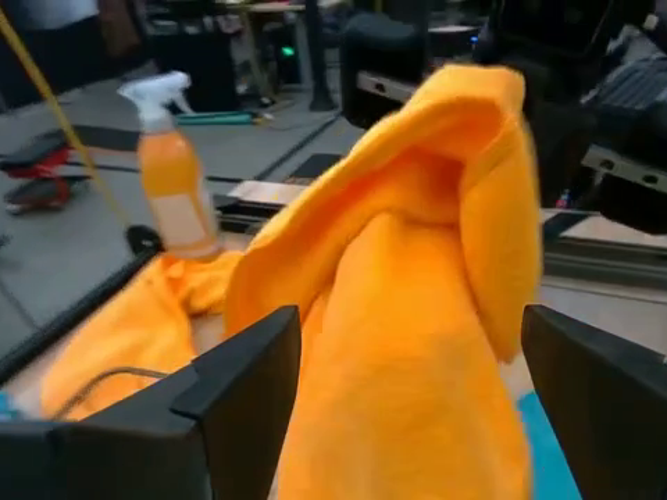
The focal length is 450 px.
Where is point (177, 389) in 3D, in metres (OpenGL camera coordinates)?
(-0.023, -0.020, -0.067)

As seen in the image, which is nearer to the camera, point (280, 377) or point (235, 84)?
point (280, 377)

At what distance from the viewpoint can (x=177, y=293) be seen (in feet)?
1.89

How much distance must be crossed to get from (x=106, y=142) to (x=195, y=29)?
4.148 feet

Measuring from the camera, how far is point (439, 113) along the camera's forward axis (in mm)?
129

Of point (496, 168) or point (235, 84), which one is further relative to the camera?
point (235, 84)

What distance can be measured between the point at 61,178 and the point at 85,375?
125.73 inches

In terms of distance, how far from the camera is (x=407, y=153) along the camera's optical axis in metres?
0.14

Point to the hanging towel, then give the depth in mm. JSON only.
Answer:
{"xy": [409, 293], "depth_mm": 133}

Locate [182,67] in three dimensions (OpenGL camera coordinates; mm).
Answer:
(-1385, 1691, -4289)

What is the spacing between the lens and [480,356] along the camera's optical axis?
0.419 ft

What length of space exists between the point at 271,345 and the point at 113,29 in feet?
22.73

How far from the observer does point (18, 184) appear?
136.92 inches

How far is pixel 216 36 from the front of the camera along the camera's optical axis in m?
4.07

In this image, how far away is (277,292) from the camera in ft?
0.54

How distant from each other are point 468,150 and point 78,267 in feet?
8.73

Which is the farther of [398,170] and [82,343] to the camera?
[82,343]

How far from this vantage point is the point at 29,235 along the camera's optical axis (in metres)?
2.78
